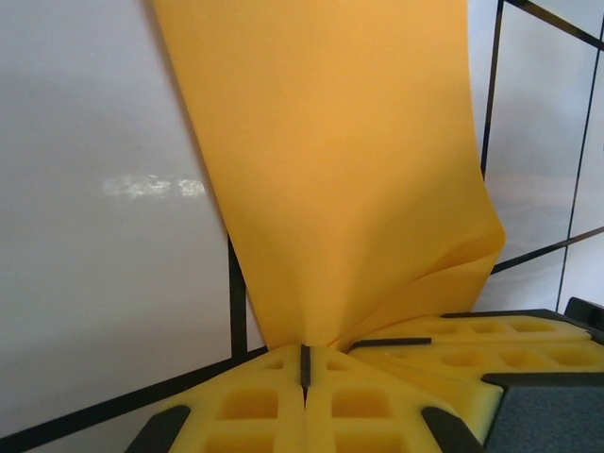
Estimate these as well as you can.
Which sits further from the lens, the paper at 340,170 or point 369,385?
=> The paper at 340,170.
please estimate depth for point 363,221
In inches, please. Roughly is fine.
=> 4 inches.
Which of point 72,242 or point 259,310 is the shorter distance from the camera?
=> Point 72,242.
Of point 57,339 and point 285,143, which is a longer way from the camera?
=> Point 285,143.
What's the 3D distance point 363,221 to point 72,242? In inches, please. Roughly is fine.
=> 3 inches.
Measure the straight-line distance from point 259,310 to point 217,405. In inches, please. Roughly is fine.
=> 1 inch.
